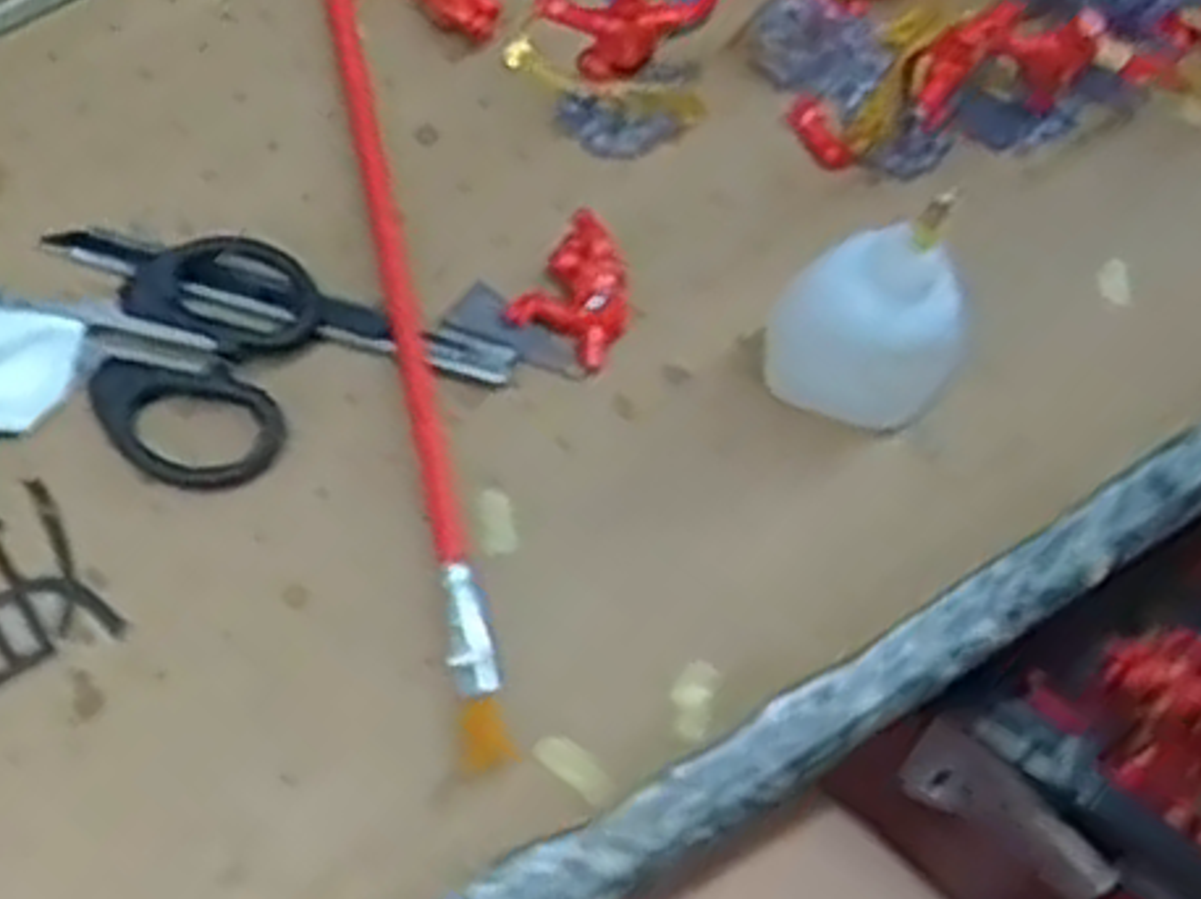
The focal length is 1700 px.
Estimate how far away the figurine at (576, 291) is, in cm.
45.3
